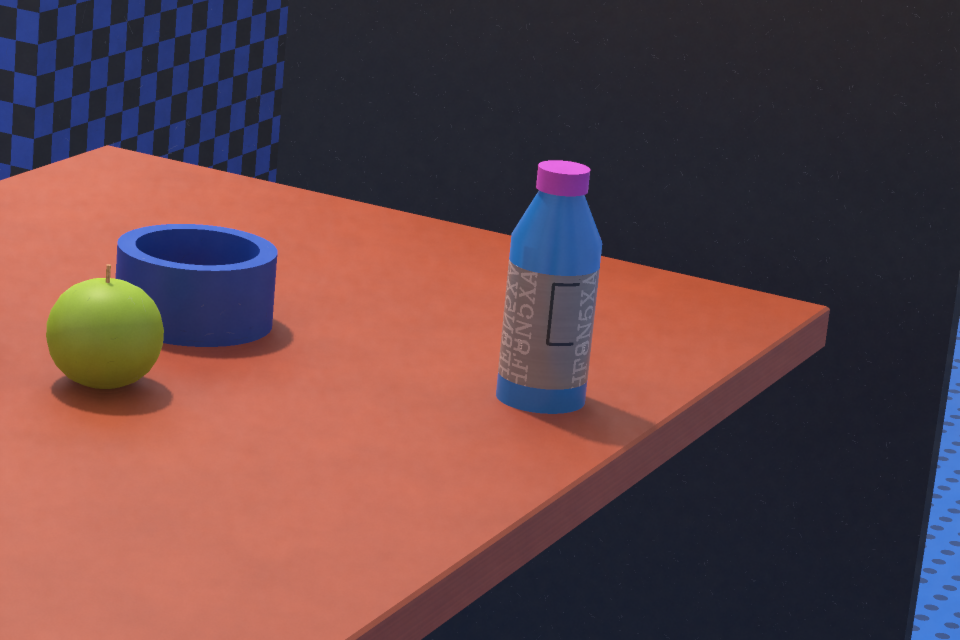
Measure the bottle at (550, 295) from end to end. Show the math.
True size: about 14.6 cm
Opposite edges: (538, 412), (565, 161)
Size in the image = sqrt((565 - 538)^2 + (412 - 161)^2) = 252 px
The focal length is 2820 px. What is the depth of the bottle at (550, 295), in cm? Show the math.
Distance = focal length * true size / size in the image = 2820 * 14.6 / 252 = 163.4 cm
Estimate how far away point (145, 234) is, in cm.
173.7
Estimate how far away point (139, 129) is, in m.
3.307
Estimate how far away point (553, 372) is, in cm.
162.6
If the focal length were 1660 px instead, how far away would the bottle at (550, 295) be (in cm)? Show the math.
Distance = focal length * true size / size in the image = 1660 * 14.6 / 252 = 96.2 cm
